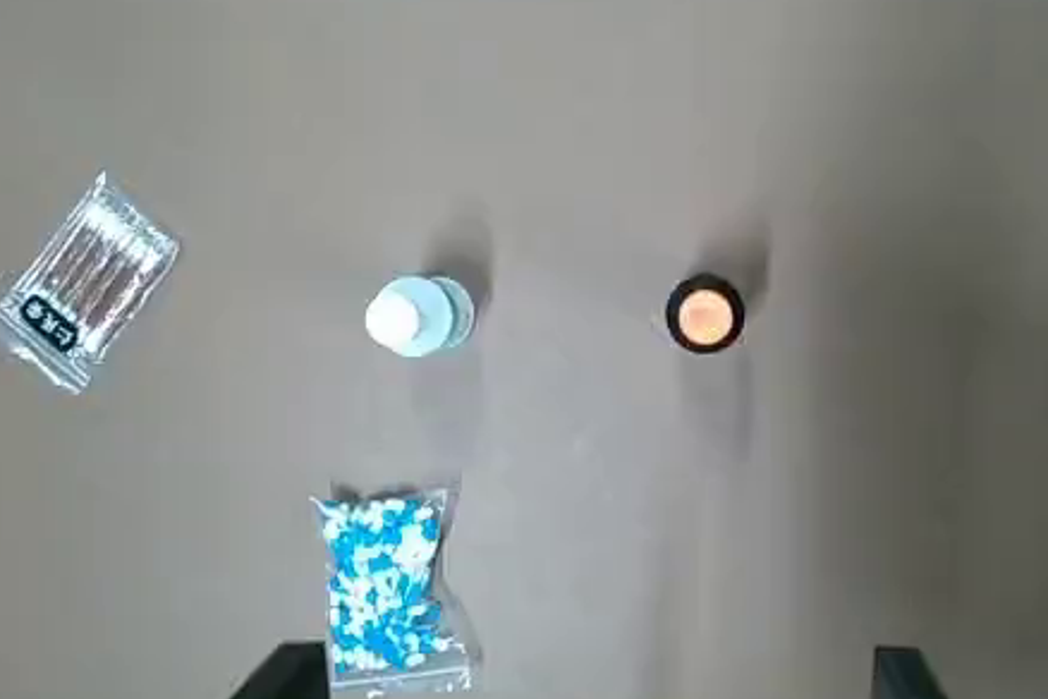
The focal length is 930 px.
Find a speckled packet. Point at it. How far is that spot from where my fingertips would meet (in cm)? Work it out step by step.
Where the fingertips would meet: pixel (605, 661), depth: about 15.6 cm
Speckled packet: pixel (106, 257), depth: about 60.7 cm
Ahead = object depth - fingertip depth = 60.7 - 15.6 = 45.1 cm
Right of the fingertips: about -35.3 cm
Down from the fingertips: about -11.9 cm
Total distance = sqrt(ahead^2 + right^2 + down^2) = sqrt(45.1^2 + (-35.3)^2 + (-11.9)^2) = 58.5 cm
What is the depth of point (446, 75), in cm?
58.7
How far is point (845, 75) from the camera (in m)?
0.576
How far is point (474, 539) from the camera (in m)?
0.610
